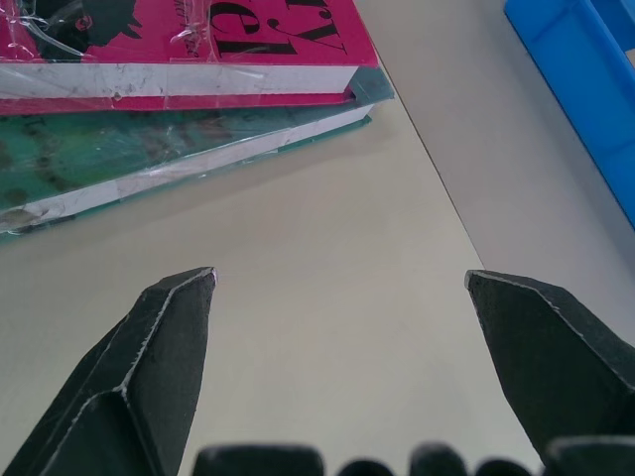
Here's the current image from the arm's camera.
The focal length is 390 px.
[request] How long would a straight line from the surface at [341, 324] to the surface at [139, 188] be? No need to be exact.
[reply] 12 centimeters
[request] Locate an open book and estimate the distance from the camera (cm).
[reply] I don't see the open book anywhere in the frame.
